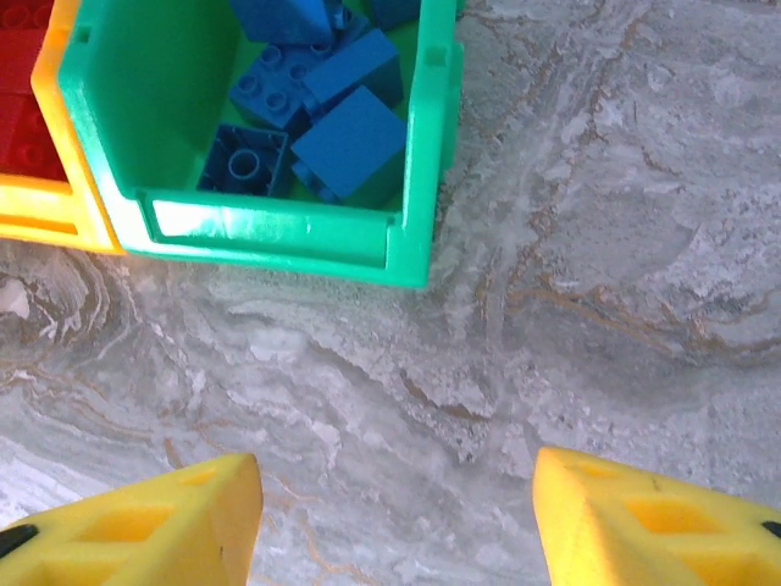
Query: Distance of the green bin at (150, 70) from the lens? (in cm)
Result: ~17.5 centimeters
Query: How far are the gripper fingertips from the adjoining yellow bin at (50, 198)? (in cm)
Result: ~17.4 centimeters
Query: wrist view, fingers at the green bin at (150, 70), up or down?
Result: Up
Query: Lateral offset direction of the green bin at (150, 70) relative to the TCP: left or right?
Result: Left
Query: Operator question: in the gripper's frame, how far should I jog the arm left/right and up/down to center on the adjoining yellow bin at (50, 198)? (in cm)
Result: Left by 13.1 centimeters and up by 2.8 centimeters
